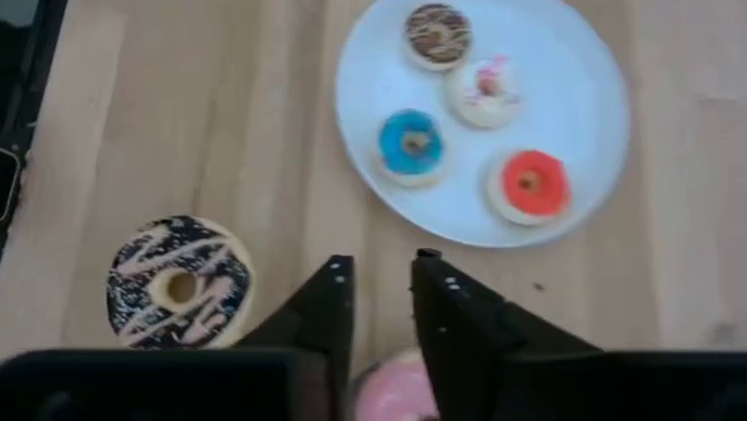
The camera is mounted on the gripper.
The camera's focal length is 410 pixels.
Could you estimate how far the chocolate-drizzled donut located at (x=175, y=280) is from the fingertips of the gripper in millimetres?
Right now, the chocolate-drizzled donut located at (x=175, y=280) is 157 mm from the gripper tips.

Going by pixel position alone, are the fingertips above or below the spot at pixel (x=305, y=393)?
In the image, the fingertips are above the spot at pixel (x=305, y=393).

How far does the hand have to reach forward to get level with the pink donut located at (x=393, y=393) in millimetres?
To be level with the pink donut located at (x=393, y=393), the gripper must still advance 68 mm.

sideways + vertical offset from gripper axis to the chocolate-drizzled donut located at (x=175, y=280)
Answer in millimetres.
The in-plane displacement from the gripper axis to the chocolate-drizzled donut located at (x=175, y=280) amounts to 102 mm left and 68 mm down.

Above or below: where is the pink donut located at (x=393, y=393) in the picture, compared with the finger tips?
In the picture, the pink donut located at (x=393, y=393) is below the finger tips.

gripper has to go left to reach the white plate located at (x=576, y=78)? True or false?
False

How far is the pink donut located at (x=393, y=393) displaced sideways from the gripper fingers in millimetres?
Lining my fingers up with the pink donut located at (x=393, y=393) takes a sideways move of 16 mm right.

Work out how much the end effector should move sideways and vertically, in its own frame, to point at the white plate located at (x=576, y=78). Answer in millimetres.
In gripper coordinates, pointing the fingers straight at the white plate located at (x=576, y=78) calls for a shift of 148 mm right and 32 mm up.

